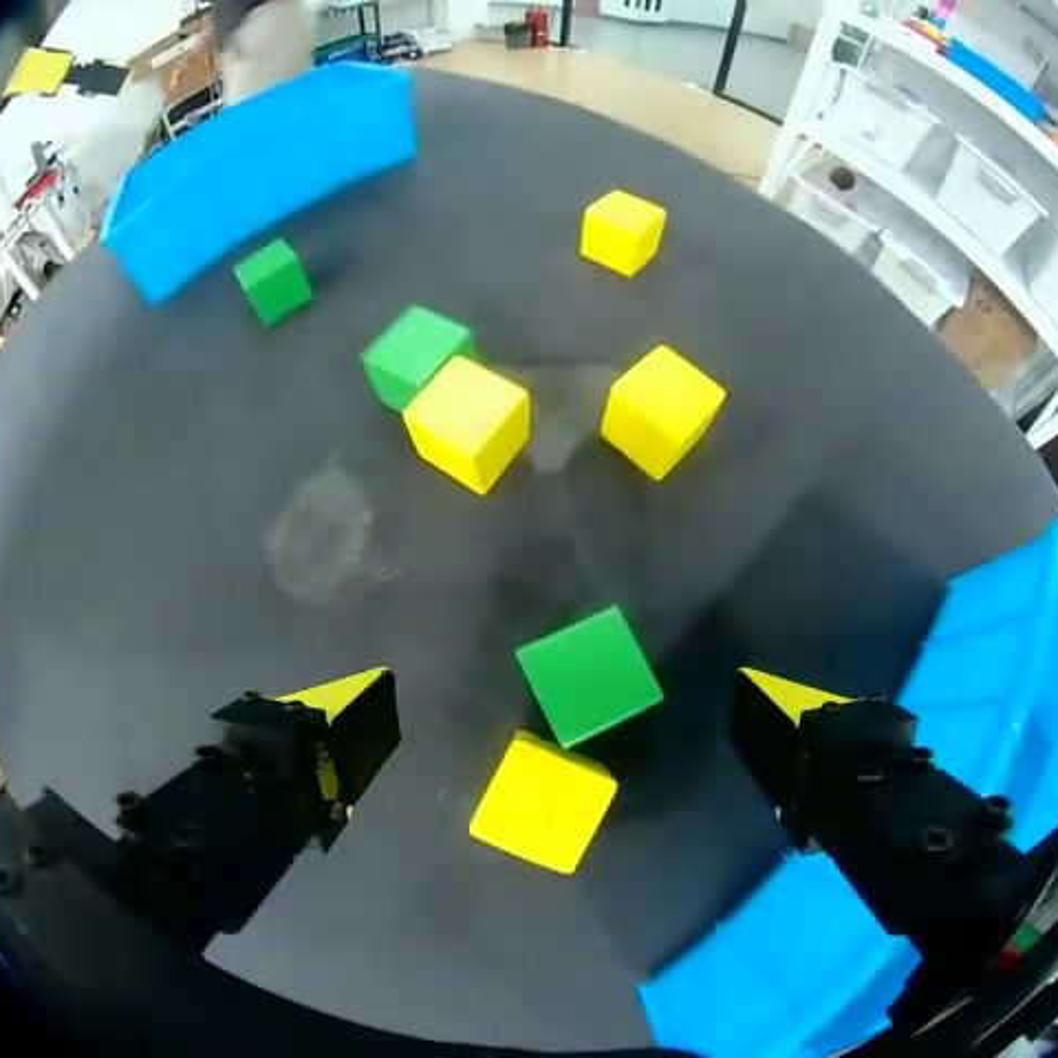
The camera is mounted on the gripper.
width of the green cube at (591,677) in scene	2.9 centimeters
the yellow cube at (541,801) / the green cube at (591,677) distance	3.5 centimeters
